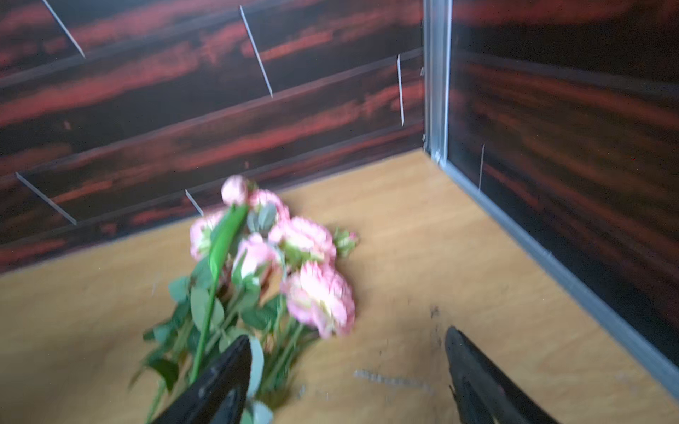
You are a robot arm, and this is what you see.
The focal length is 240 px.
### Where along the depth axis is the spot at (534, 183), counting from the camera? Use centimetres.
About 29.3 centimetres

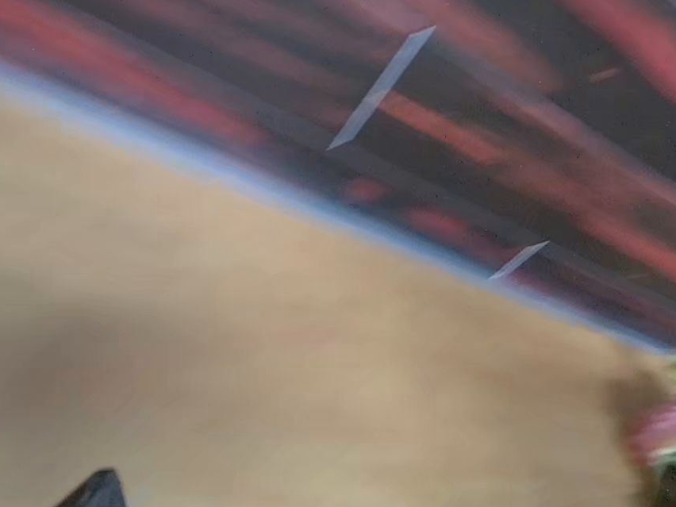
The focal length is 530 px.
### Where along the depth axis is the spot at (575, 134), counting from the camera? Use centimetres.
About 39.9 centimetres

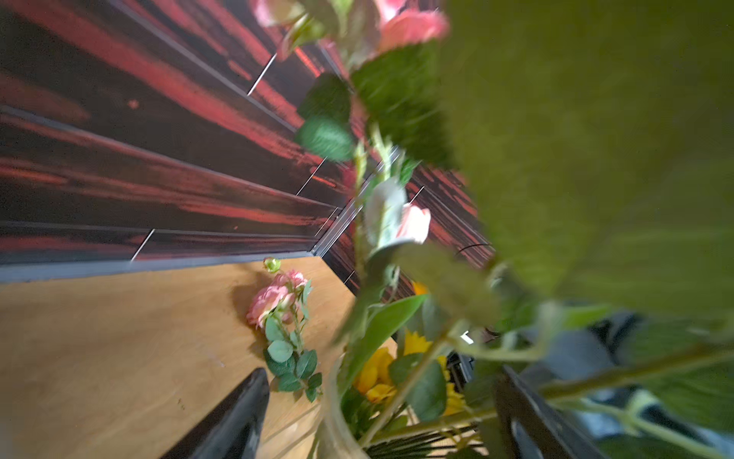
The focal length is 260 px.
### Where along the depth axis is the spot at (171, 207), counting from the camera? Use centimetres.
About 34.7 centimetres

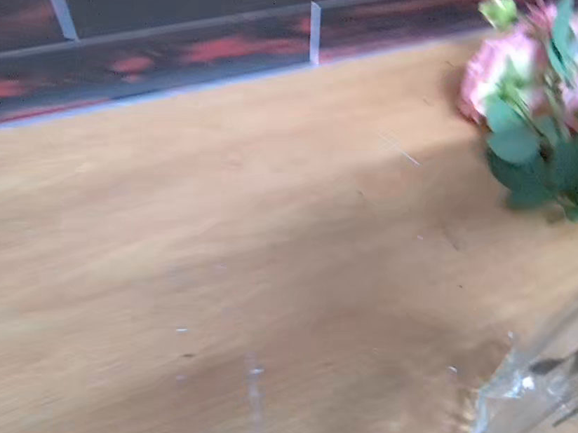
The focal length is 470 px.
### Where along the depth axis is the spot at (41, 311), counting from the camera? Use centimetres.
About 29.5 centimetres

